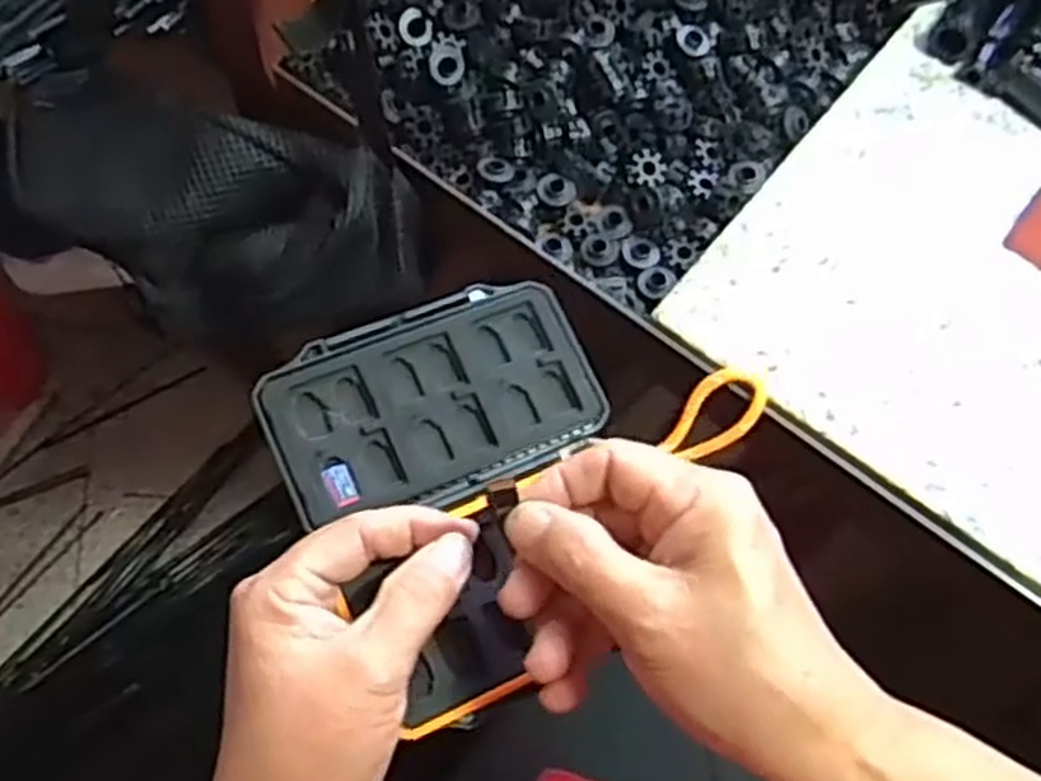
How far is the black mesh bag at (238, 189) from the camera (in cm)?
50.0
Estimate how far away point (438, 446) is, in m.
0.346
